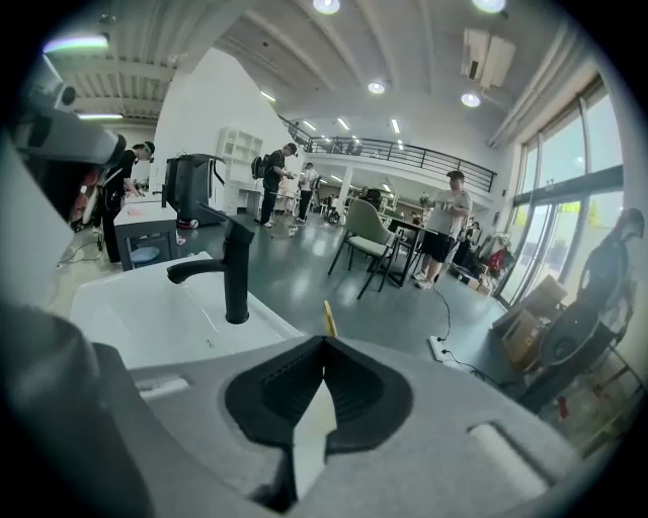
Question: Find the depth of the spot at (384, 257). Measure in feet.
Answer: The depth is 3.9 ft.

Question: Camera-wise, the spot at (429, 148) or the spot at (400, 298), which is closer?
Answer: The spot at (400, 298), I think.

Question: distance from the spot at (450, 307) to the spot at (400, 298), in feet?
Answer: It's about 2.7 ft.

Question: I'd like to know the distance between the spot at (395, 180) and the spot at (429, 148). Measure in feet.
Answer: 5.8 ft

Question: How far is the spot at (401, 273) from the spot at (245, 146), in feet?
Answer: ~13.5 ft

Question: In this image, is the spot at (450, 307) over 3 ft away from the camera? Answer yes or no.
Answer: Yes

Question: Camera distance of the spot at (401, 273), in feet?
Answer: Looks like 7.0 ft.

